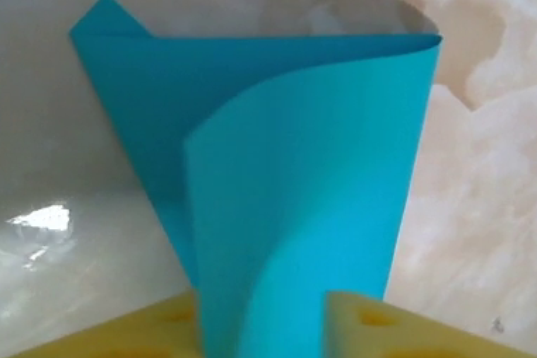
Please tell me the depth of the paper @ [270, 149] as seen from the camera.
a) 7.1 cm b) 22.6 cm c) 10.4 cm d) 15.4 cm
c) 10.4 cm
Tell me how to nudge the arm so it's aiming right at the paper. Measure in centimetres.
left: 0.1 cm / up: 2.0 cm
